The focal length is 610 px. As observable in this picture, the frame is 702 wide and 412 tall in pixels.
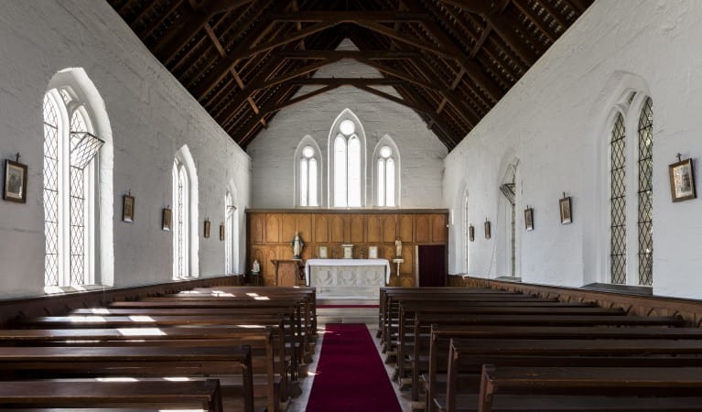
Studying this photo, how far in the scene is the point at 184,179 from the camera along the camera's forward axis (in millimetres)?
14266

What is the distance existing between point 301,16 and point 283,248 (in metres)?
9.40

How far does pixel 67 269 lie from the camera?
863 centimetres

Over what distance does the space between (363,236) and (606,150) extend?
1271 centimetres

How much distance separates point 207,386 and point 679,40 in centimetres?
639

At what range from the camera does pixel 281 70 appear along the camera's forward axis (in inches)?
752

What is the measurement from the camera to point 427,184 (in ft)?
73.4

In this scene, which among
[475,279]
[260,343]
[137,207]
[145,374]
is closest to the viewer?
[145,374]

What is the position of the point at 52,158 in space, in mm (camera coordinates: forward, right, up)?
(8266, -4040, 638)

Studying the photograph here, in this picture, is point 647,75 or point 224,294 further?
point 224,294

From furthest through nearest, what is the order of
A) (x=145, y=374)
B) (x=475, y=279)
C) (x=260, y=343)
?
1. (x=475, y=279)
2. (x=260, y=343)
3. (x=145, y=374)

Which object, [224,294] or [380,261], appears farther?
[380,261]

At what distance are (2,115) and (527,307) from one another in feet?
21.4

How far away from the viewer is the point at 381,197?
73.5ft

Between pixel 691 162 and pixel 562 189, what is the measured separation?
3.93 metres

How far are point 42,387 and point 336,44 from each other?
1979 cm

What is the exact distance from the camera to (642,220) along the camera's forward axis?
838 cm

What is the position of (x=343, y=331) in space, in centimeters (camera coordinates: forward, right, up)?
(1266, -15, -261)

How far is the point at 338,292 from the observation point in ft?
55.8

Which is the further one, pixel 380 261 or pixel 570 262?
pixel 380 261

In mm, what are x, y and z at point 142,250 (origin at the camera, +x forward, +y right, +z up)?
(10695, -3656, -778)

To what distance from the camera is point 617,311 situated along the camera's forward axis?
736 centimetres

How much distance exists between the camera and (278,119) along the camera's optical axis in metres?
22.3
